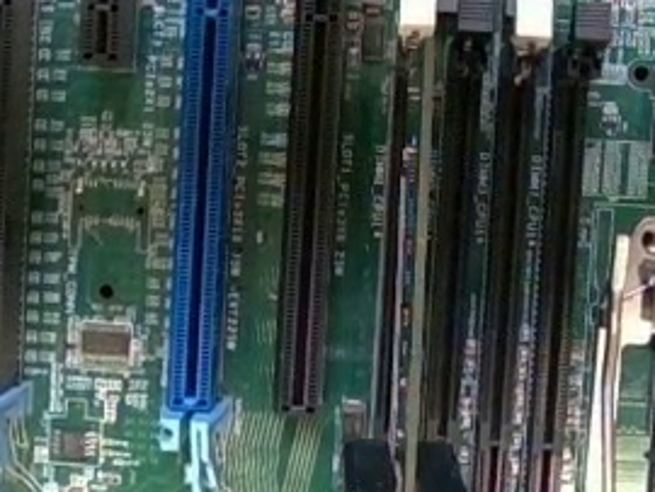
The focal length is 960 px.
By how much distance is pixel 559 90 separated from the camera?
0.592ft

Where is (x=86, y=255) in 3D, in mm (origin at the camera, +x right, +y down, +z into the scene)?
(-48, 2, 191)

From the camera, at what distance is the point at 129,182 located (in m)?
0.190

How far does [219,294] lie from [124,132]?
3.7 centimetres

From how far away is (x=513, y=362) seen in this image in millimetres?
188

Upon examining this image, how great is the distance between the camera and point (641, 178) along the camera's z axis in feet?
0.611

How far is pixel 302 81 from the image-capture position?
0.585 feet

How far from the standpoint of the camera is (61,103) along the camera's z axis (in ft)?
0.619

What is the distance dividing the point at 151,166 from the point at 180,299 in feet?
0.090

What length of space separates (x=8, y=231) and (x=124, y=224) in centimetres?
2.3

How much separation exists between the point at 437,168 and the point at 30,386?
0.093 metres

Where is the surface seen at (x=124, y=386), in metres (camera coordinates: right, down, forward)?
(-0.041, 0.028, 0.193)

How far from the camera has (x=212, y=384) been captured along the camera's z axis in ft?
0.608

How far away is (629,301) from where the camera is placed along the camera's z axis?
186 mm

